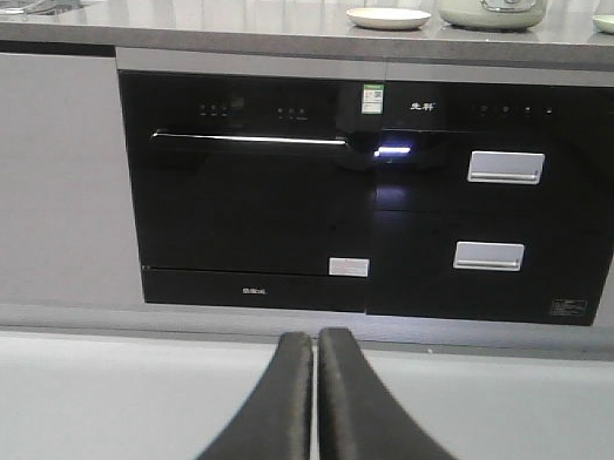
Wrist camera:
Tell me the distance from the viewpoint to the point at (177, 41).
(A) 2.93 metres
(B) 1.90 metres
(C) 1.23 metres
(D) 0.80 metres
C
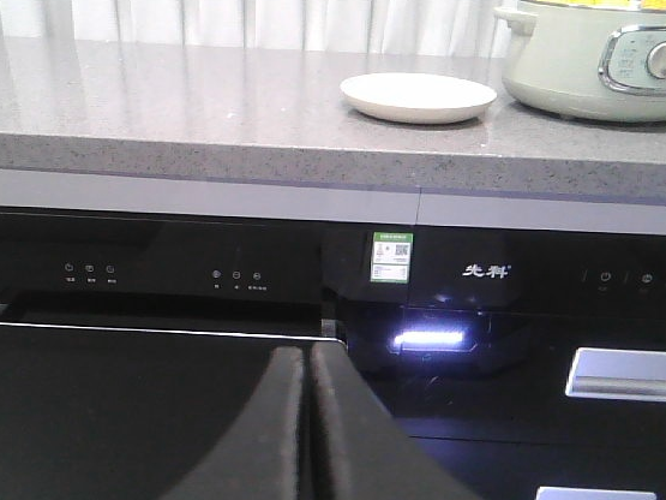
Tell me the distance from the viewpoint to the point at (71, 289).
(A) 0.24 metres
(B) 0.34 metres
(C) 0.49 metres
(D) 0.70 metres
D
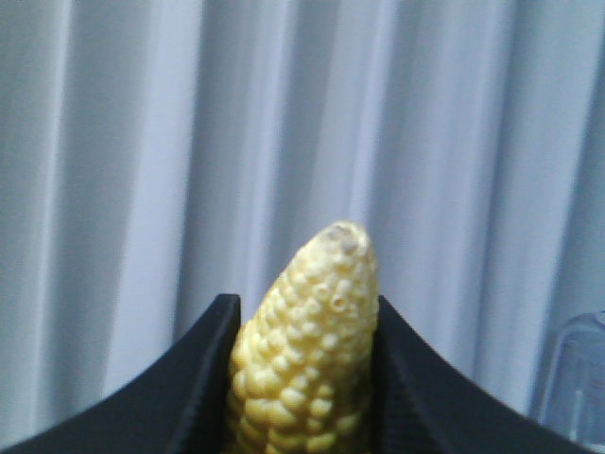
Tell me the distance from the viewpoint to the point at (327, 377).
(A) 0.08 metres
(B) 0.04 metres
A
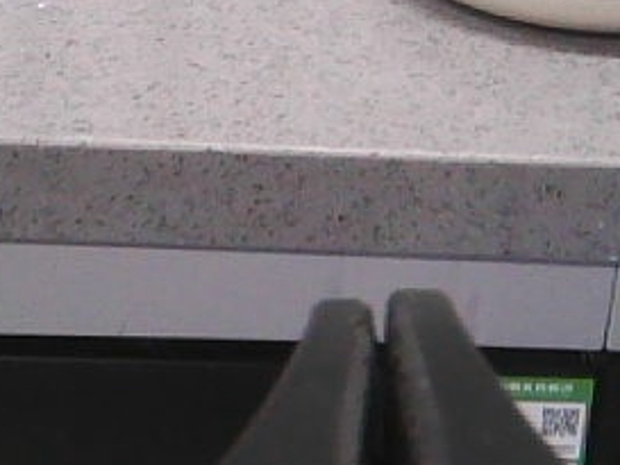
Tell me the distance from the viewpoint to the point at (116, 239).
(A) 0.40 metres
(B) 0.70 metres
A
